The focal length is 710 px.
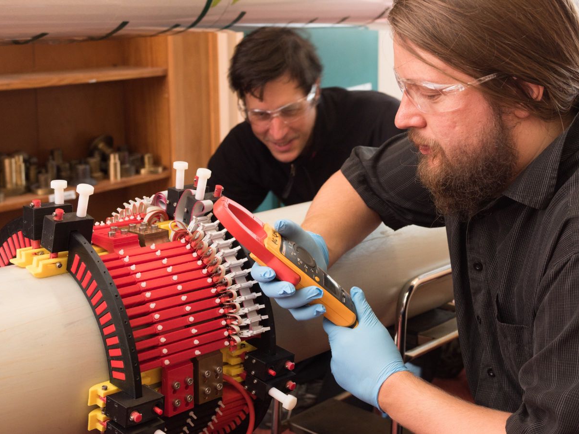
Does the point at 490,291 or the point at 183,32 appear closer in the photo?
the point at 490,291

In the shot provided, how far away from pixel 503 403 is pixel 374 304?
0.87 ft

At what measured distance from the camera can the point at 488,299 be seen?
101cm

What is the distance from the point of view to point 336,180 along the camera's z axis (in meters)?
1.28

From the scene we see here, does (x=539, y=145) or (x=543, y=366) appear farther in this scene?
(x=539, y=145)

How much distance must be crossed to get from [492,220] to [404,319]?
10.4 inches

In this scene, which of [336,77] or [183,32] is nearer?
[183,32]

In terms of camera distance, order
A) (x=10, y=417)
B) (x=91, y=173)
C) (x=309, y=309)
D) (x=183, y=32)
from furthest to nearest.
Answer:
(x=91, y=173) → (x=183, y=32) → (x=309, y=309) → (x=10, y=417)

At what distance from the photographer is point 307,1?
54.3 inches

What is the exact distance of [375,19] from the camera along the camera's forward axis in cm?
163

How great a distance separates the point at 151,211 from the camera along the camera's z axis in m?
0.98

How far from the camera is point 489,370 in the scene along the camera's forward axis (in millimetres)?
1026

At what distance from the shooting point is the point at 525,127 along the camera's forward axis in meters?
0.95

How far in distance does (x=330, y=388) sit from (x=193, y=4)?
116 centimetres

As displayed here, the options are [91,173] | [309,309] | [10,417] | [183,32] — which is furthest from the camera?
[91,173]

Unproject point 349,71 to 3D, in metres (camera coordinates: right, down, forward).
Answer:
(0.24, -0.59, 2.84)

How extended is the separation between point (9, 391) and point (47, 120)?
1.98m

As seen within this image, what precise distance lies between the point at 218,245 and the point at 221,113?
76.4 inches

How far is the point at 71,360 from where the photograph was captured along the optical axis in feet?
2.54

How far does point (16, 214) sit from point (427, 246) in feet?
5.31

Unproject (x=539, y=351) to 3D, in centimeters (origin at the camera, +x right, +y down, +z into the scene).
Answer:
(28, 15, 79)

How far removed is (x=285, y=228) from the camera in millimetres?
1011

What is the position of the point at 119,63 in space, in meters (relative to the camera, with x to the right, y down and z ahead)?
(-0.65, -0.59, 2.73)
